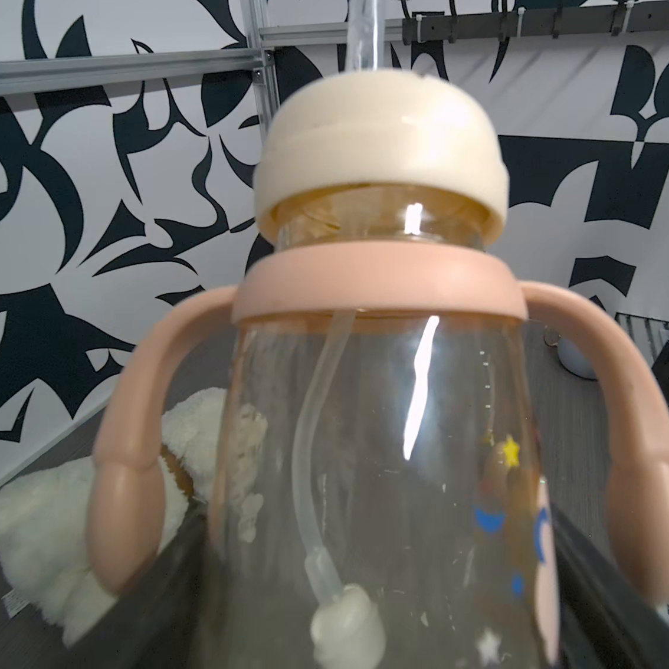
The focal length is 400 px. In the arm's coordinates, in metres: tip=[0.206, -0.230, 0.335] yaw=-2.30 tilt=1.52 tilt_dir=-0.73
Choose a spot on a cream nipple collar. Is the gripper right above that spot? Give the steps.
Cream nipple collar: pixel (380, 144)
Where the gripper would land: (371, 525)
Gap right in the image ≈ 0.006 m
Gap up in the image ≈ 0.013 m
Image right, in the arm's axes = (cos(yaw), sin(yaw)) = (cos(-2.30), sin(-2.30)) = (-0.666, -0.746)
Image up, in the arm's axes = (-sin(yaw), cos(yaw)) = (0.746, -0.666)
Move = gap right × image right + gap up × image up = 0.006 × (-0.666, -0.746) + 0.013 × (0.746, -0.666) = (0.006, -0.013) m
Goal = tip + move = (0.206, -0.230) + (0.006, -0.013) = (0.212, -0.243) m
Length of the move = √(0.006² + (-0.013)²) = 0.014 m
Lined up (within 0.02 m)? 0.014 < 0.02, so yes
